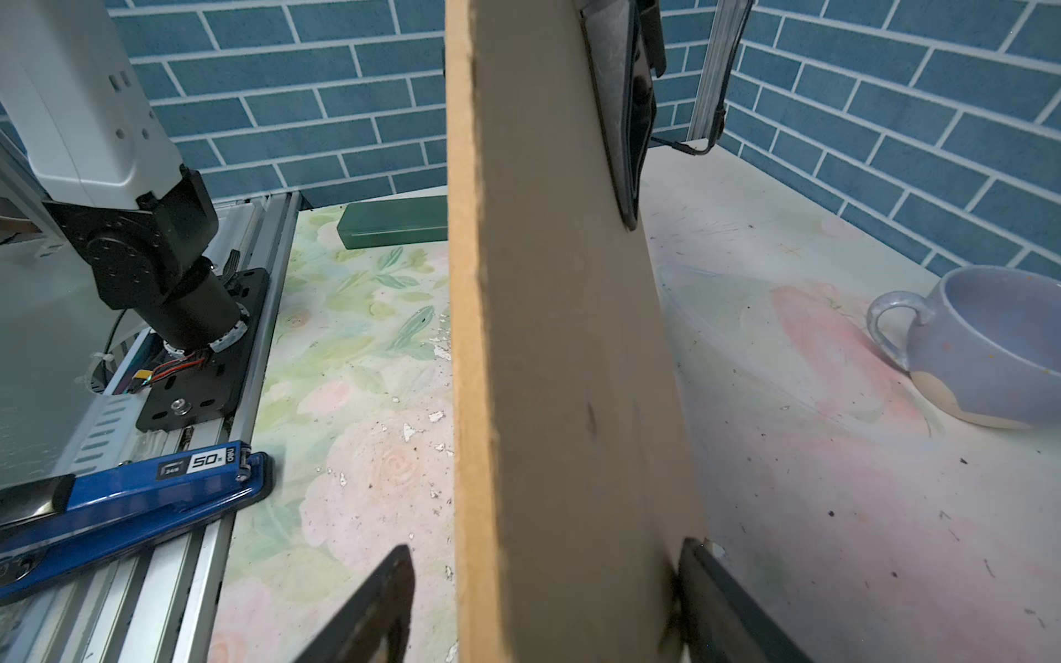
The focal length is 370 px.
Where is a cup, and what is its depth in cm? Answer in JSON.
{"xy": [981, 355], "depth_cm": 25.6}
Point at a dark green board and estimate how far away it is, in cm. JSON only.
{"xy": [403, 219], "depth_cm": 48.5}
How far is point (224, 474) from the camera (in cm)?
25.0
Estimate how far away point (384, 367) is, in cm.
35.2
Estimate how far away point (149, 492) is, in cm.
23.3
